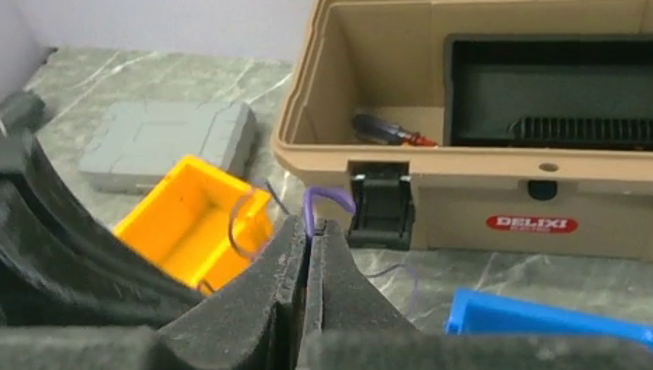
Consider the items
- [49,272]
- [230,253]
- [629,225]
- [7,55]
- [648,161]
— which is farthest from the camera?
[7,55]

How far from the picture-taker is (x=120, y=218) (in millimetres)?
721

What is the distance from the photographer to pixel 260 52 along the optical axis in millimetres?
856

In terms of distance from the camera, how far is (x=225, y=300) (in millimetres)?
92

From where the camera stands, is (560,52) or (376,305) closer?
(376,305)

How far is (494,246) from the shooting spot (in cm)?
59.4

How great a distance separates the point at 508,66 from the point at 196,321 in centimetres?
61.3

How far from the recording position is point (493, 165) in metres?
0.459

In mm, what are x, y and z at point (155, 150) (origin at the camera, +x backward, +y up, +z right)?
(-713, 42, -201)

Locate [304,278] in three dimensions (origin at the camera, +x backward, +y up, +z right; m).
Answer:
(-0.103, -0.016, -0.004)

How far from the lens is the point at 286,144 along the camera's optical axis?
1.705 feet

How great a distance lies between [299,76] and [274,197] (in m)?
0.177

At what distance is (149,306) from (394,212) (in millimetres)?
298

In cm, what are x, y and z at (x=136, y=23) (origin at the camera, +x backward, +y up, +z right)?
(-88.5, 23.9, -28.1)

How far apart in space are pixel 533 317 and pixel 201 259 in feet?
1.181

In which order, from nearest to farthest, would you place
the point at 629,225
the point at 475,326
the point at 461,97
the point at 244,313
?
the point at 244,313 → the point at 475,326 → the point at 629,225 → the point at 461,97

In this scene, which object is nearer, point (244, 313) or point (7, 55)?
point (244, 313)

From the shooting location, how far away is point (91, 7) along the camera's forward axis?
889 mm

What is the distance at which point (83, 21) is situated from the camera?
3.023 ft

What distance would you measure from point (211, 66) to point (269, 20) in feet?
0.401

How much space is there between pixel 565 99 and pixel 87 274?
0.541 metres

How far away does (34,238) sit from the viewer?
0.639 ft

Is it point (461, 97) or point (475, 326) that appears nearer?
point (475, 326)
